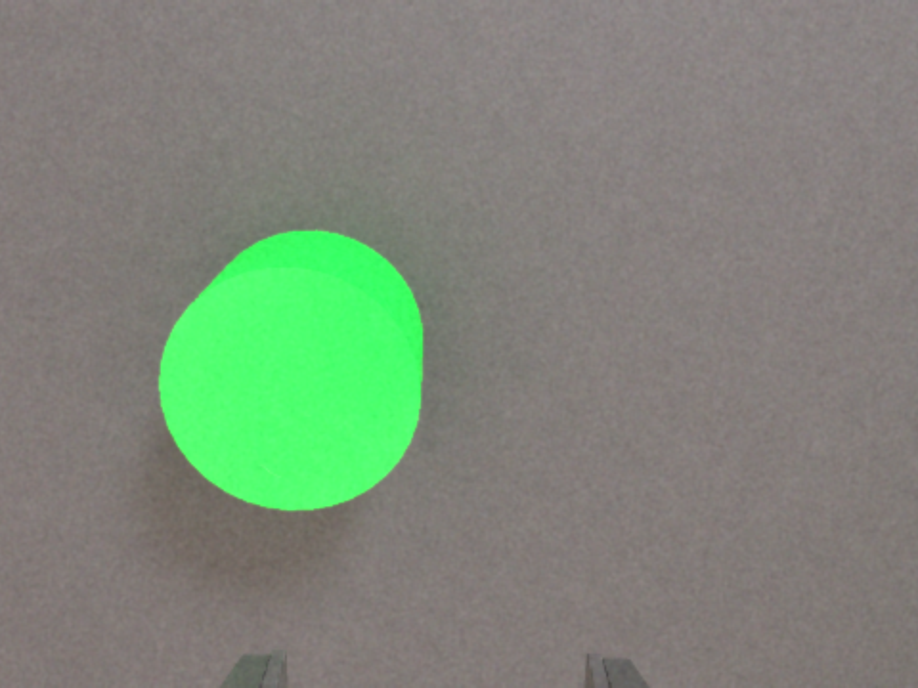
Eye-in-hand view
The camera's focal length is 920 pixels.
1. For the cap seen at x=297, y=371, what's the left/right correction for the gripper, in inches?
0.9 left
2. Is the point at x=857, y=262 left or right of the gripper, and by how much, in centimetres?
8.1 right
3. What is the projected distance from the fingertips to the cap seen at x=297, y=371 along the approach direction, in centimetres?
2.6
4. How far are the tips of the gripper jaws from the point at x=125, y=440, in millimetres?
87
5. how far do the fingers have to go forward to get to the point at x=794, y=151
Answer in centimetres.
5.7
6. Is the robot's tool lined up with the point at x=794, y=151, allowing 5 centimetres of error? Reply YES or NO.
NO.
